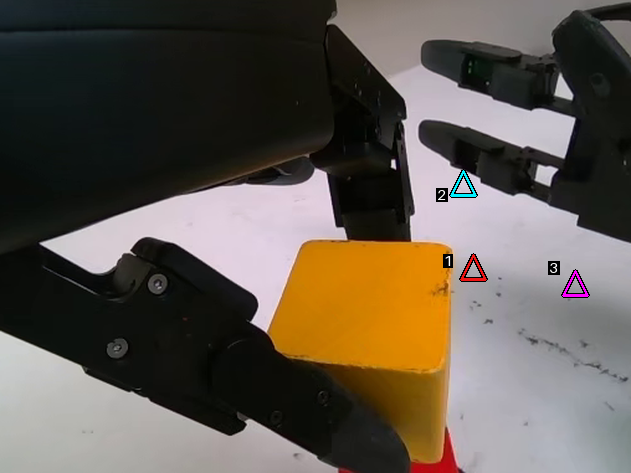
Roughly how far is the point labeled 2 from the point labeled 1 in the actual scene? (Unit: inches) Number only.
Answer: 3.3
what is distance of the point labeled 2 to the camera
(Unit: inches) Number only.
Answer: 14.5
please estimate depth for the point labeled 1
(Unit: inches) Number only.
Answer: 12.2
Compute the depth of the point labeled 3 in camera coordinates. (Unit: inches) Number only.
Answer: 11.6
